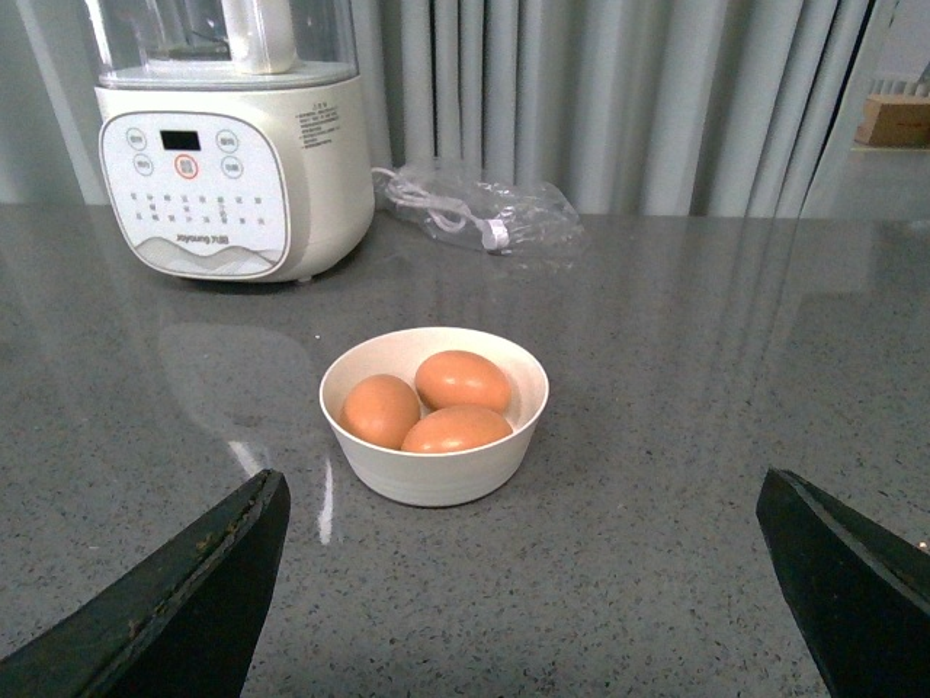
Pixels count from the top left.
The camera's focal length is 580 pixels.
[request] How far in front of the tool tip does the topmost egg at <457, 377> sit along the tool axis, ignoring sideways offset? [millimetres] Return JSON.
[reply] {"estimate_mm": 201}
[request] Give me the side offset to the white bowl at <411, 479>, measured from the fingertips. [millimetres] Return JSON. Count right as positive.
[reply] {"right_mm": -34}
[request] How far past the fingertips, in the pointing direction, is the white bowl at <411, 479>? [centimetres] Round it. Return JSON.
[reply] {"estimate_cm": 13}
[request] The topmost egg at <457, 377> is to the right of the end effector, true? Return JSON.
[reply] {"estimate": false}
